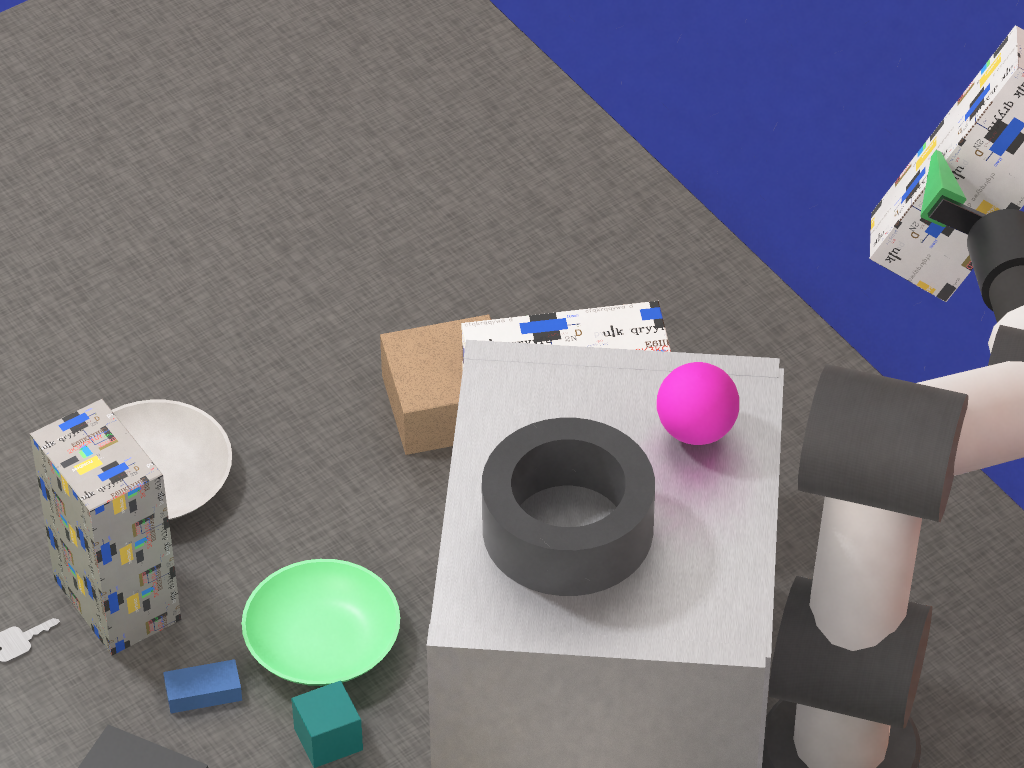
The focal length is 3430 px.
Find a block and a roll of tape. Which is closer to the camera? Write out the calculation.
Block: at (202, 686), depth ≈ 258.3 cm
Roll of tape: at (568, 548), depth ≈ 222.9 cm
Compare the depths: 222.9 < 258.3
Answer: roll of tape
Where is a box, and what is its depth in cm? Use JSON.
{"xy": [107, 526], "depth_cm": 251.6}
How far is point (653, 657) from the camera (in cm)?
222.9
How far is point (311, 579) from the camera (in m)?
2.65
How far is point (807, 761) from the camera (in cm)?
250.5
